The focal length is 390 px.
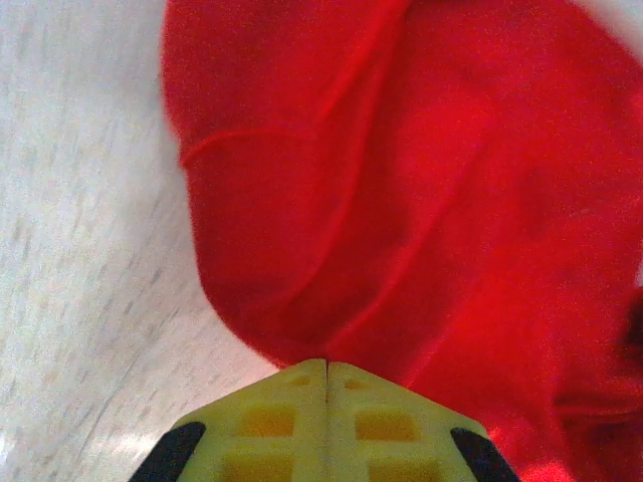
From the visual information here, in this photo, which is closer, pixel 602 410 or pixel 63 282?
pixel 63 282

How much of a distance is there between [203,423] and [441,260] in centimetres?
19.0

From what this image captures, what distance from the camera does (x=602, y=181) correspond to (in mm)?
256

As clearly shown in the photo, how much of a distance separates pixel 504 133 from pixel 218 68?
176mm

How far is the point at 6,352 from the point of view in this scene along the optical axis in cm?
16.9

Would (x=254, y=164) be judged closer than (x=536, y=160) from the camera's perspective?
Yes

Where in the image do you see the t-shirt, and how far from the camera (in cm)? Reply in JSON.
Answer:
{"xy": [422, 201], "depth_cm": 22.3}

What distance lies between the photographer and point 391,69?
219 millimetres

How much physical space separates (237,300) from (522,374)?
0.596ft

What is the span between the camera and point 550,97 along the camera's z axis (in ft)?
0.831

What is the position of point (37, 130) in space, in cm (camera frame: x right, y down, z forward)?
(-12.4, -4.8, 16.9)

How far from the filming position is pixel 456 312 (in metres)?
0.229

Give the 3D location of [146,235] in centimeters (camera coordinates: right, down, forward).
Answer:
(-8.5, -0.2, 18.8)

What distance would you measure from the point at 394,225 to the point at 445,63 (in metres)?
0.102

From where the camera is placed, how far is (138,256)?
0.615 feet

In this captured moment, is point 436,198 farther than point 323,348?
Yes

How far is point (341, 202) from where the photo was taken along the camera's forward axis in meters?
0.210

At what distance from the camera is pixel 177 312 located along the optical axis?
0.196 m
